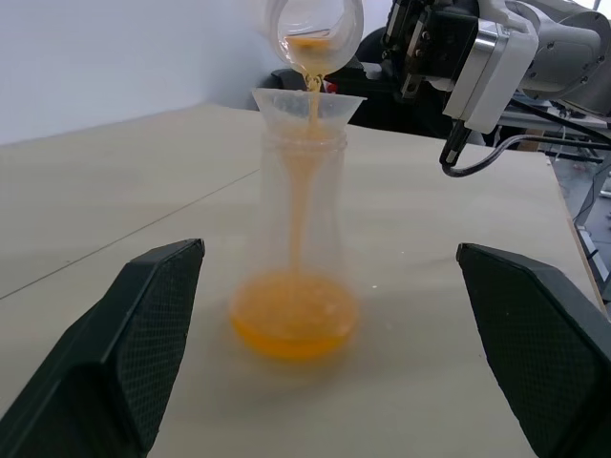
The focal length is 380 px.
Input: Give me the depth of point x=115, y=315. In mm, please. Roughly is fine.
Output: Around 61 millimeters.
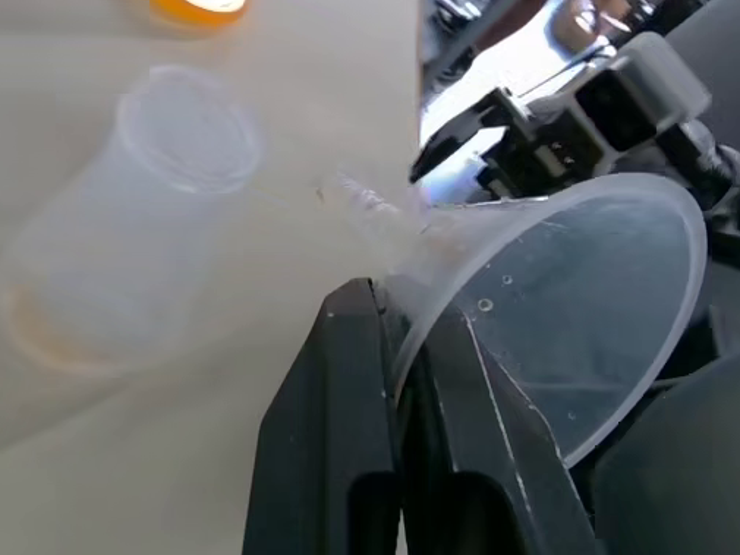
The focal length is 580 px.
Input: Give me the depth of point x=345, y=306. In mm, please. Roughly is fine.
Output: Around 76 millimeters.
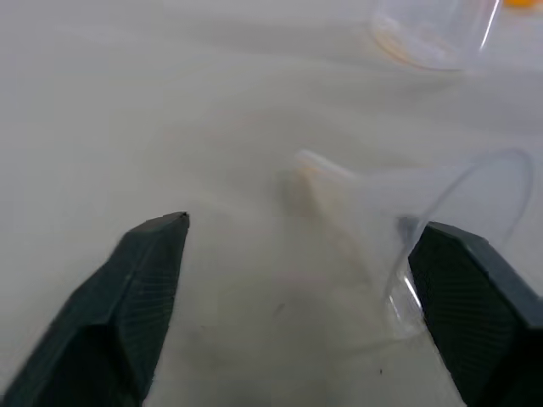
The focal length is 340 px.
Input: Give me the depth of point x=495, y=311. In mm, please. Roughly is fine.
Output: Around 61 millimeters.
